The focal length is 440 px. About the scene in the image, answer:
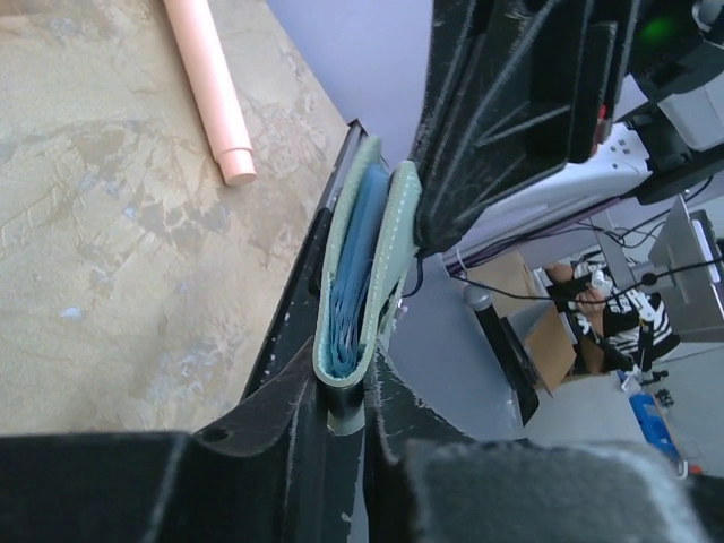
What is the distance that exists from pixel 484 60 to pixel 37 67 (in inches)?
9.94

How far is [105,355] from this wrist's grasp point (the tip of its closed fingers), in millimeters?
141

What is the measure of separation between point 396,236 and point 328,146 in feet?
1.564

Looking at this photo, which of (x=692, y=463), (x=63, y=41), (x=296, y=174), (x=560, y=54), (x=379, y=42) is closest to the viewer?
(x=560, y=54)

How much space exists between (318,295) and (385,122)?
1.329 feet

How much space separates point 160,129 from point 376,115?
438 millimetres

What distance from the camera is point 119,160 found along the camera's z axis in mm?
270

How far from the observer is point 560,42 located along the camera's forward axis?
15.3cm

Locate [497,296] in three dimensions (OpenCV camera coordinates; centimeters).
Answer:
(23.2, 4.0, 80.1)

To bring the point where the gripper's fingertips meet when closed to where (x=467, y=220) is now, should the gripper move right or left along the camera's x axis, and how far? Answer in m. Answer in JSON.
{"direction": "right", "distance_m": 0.042}

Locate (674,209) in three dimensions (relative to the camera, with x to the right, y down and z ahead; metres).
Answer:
(0.418, -0.089, 0.596)

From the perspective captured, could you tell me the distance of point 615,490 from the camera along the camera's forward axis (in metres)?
0.030

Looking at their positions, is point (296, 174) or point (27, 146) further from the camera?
point (296, 174)

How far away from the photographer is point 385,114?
69.0 cm

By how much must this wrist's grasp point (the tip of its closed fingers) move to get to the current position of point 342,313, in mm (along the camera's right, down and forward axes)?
(1, -15, -36)

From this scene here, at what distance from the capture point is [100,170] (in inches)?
10.03

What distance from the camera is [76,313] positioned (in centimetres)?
21.1

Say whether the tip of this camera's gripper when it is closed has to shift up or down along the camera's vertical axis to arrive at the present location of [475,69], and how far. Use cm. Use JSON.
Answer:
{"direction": "up", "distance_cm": 9.0}

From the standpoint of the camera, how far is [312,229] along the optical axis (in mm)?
448

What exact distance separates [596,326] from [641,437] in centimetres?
134.8

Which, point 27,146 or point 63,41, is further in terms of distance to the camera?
point 63,41

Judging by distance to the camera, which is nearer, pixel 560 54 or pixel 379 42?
pixel 560 54

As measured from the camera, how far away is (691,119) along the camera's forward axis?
1.182ft

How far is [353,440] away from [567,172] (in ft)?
1.036

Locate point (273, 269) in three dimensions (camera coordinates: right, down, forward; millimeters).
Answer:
(-79, -4, 364)

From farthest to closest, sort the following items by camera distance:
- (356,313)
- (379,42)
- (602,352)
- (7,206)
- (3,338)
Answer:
1. (602,352)
2. (379,42)
3. (7,206)
4. (3,338)
5. (356,313)

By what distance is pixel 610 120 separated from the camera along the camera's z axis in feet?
0.568
